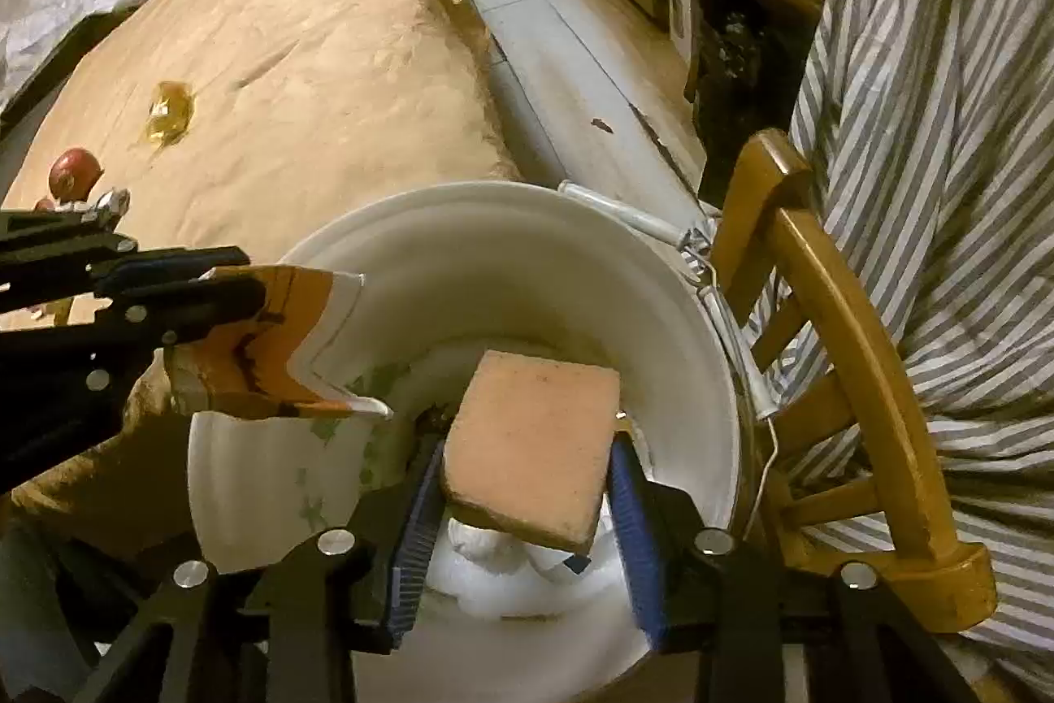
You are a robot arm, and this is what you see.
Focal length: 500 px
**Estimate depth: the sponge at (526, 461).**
Roughly 114 millimeters

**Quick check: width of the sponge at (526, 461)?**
Roughly 39 millimeters

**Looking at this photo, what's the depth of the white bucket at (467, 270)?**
Roughly 284 millimeters

